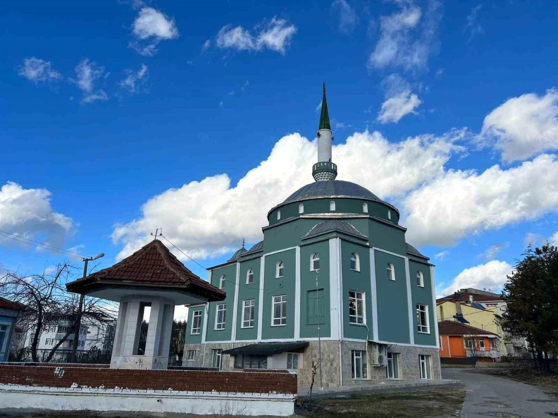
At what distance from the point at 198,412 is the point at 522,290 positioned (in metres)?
26.2

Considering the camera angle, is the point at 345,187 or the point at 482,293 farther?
the point at 482,293

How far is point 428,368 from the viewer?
2598cm

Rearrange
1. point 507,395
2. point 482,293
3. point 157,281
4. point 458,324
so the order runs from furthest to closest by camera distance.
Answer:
point 482,293 → point 458,324 → point 507,395 → point 157,281

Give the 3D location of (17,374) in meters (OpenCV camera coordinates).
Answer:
(-5.71, 3.62, 9.18)

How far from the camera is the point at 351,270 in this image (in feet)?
75.8

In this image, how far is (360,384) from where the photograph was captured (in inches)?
826

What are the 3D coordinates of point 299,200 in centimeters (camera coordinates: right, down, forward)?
(138, -57, 2795)

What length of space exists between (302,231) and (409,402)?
1319cm

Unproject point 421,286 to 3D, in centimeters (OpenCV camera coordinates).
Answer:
(941, 510, 2762)

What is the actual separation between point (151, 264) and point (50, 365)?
366 cm

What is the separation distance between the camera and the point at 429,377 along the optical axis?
25.8 meters

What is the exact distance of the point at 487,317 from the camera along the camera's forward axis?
171 ft

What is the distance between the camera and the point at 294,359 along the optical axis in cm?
2255

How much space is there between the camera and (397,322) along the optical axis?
24.7 meters

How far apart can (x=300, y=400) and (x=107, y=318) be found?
12104 millimetres

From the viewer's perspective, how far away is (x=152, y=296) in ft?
35.1

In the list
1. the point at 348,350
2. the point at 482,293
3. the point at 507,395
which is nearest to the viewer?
the point at 507,395

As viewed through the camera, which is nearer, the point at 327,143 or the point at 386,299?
the point at 386,299

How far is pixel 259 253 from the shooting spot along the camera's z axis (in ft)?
91.5

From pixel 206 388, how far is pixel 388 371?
16.8 meters

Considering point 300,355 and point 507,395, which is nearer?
point 507,395

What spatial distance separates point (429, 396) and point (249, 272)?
14948 millimetres
